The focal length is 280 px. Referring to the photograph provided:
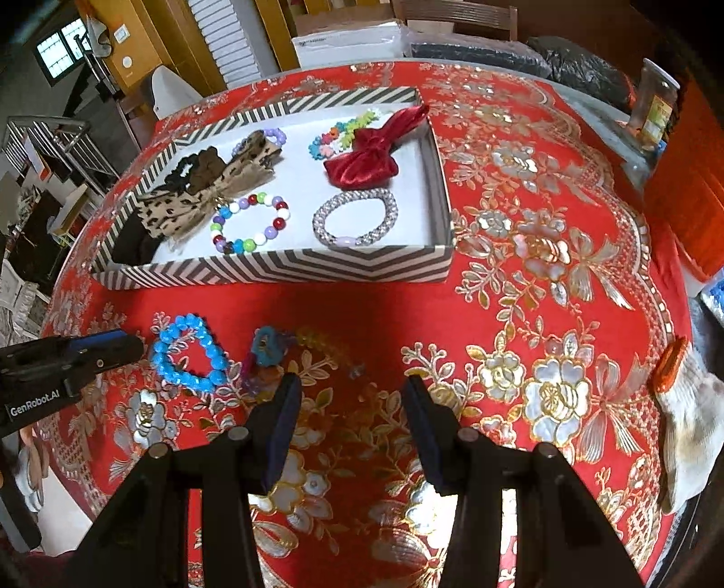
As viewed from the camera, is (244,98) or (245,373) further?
(244,98)

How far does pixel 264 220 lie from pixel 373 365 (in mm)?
143

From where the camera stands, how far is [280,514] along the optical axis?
119 mm

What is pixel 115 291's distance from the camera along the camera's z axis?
0.22 m

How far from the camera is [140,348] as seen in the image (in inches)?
5.98

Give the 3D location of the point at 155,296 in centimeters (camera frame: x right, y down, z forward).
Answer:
(-17.1, -1.2, 20.2)

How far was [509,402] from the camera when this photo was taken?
124mm

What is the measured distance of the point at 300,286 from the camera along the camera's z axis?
0.18 m

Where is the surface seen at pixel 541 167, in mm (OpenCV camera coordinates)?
(183, -136, 191)

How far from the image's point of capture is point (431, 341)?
0.483ft

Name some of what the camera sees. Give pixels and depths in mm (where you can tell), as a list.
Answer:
- striped tray (317, 267): 156 mm
- blue bead bracelet (188, 358)
- white cloth (688, 407)

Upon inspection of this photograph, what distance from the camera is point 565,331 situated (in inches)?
5.20

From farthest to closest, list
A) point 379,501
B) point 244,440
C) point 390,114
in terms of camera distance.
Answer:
point 390,114 → point 379,501 → point 244,440

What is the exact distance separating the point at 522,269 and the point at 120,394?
0.32 metres

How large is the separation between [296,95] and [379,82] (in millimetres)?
132

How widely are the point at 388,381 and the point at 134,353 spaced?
0.17 metres

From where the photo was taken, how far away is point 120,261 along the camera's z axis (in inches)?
8.28

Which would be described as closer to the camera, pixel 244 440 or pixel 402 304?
pixel 244 440
